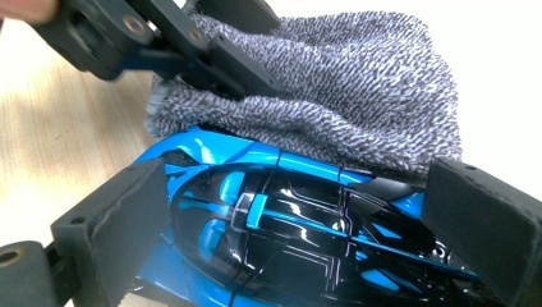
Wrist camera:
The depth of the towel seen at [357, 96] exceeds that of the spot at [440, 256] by 3.9 centimeters.
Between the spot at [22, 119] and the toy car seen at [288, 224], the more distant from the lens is the spot at [22, 119].
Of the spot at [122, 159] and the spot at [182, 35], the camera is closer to the spot at [182, 35].
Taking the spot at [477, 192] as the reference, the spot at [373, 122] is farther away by 5.2 centimeters.
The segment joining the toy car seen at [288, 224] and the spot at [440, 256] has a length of 4.5 centimeters.
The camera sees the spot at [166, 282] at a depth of 8.7 centimeters.
